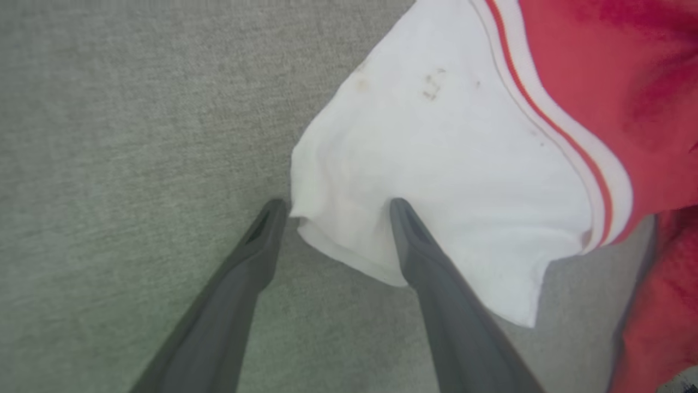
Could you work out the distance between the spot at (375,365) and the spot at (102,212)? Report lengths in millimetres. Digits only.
121
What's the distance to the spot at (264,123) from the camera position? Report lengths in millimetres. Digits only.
101
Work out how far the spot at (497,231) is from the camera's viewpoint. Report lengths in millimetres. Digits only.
122
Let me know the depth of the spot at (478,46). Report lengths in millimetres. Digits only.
120
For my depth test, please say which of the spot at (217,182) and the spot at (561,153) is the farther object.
spot at (561,153)
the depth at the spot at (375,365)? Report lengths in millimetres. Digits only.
114
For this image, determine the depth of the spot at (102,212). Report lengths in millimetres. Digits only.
90
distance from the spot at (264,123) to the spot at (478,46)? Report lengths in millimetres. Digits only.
102
